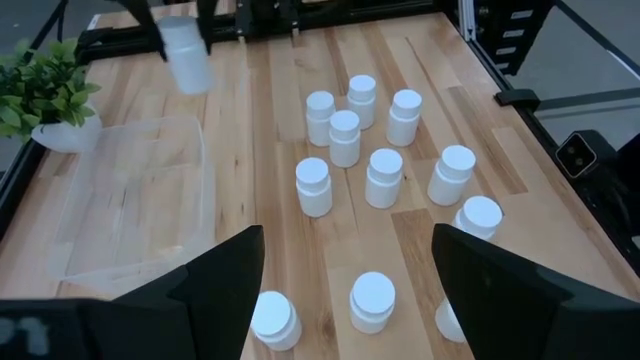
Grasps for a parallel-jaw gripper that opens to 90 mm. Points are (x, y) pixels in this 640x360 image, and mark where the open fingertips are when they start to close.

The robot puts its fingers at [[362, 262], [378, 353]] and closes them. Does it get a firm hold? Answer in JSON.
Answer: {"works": true}

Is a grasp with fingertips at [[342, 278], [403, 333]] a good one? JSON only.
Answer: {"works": true}

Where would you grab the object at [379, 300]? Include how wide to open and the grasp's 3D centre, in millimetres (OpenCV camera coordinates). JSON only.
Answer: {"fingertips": [[340, 295], [403, 314]], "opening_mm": 58, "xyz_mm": [45, 110, 294]}

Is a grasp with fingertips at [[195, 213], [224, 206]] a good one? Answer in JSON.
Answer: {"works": true}

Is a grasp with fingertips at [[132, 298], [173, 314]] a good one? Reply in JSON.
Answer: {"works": false, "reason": "misses"}

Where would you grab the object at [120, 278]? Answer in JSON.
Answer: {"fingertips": [[181, 240], [185, 288]]}

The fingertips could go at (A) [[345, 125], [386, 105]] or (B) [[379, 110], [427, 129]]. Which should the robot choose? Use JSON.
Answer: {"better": "B", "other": "misses"}

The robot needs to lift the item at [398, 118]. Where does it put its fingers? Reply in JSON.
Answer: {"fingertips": [[382, 114], [425, 120]]}

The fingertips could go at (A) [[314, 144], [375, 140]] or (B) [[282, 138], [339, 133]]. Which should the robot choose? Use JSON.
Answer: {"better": "A", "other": "finger_hits_object"}

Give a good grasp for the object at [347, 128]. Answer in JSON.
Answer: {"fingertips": [[322, 138], [368, 137]]}

